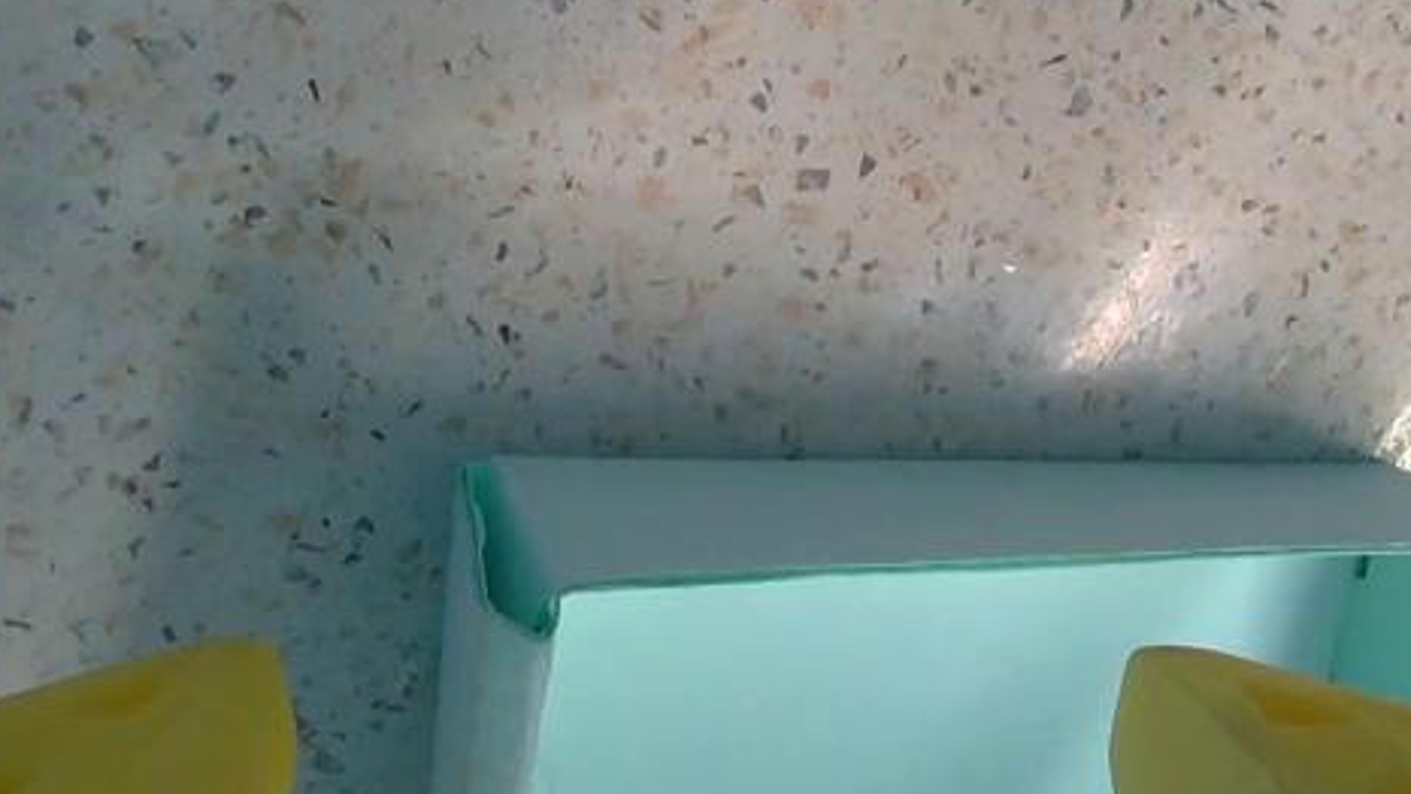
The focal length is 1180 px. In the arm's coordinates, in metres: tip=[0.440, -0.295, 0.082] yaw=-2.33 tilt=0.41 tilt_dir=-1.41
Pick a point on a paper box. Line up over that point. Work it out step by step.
Paper box: pixel (776, 719)
Where the gripper would land: (633, 571)
Offset right in the image ≈ 0.027 m
Offset up in the image ≈ -0.040 m
Image right, in the arm's axes = (cos(yaw), sin(yaw)) = (cos(-2.33), sin(-2.33)) = (-0.688, -0.725)
Image up, in the arm's axes = (-sin(yaw), cos(yaw)) = (0.725, -0.688)
Move = offset right × image right + offset up × image up = 0.027 × (-0.688, -0.725) + (-0.040) × (0.725, -0.688) = (-0.048, 0.008) m
Target = tip + move = (0.440, -0.295) + (-0.048, 0.008) = (0.392, -0.287) m
Length of the move = √((-0.048)² + 0.008²) = 0.049 m
Lined up to begin with (within 0.02 m)? 0.049 ≥ 0.02, so no
